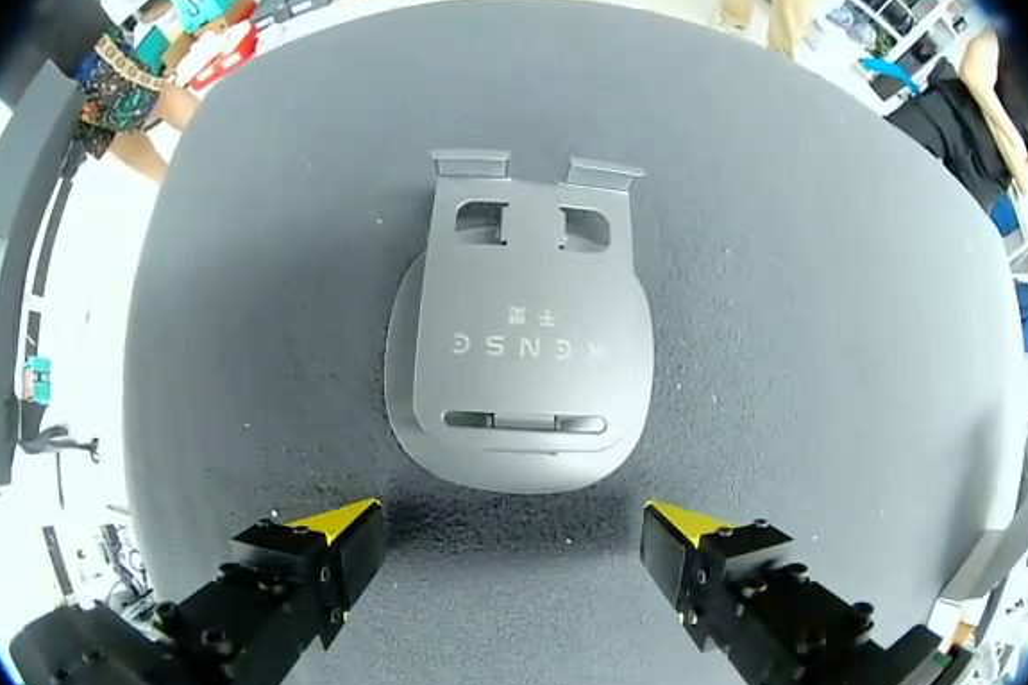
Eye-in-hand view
How broad is the grey metal phone stand?
8.3cm
Looking at this photo, what's the depth of the grey metal phone stand?
9.7cm
